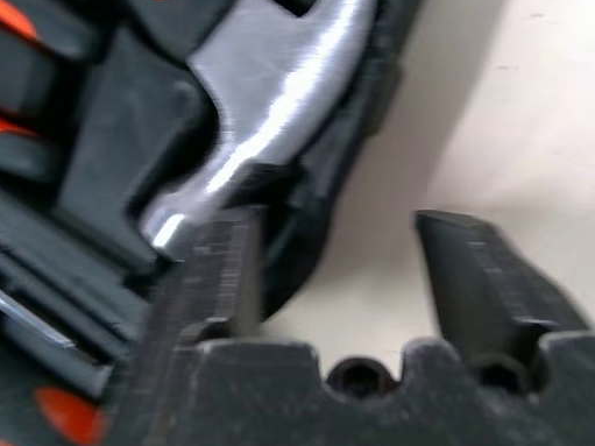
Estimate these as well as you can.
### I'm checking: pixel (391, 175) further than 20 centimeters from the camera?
no

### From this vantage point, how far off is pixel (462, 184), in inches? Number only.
4.5

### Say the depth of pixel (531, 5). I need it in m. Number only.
0.107

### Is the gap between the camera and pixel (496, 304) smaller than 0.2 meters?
yes

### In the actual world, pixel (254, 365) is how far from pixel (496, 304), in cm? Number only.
3.9

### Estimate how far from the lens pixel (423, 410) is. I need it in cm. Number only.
5.5

